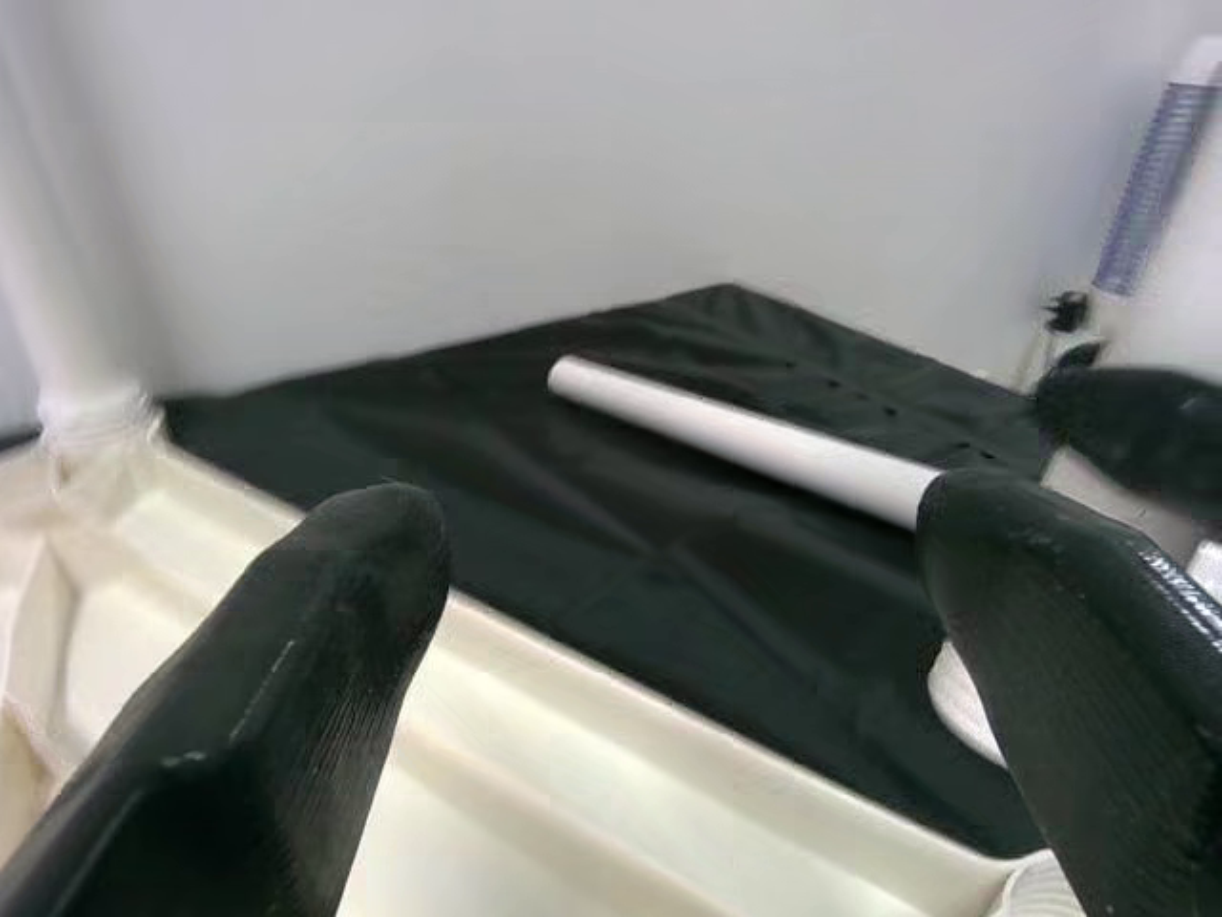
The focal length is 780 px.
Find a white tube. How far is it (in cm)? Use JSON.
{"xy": [884, 486], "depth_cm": 41.2}
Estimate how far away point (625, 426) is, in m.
0.518
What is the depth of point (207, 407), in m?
0.464
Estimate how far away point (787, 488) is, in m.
0.455
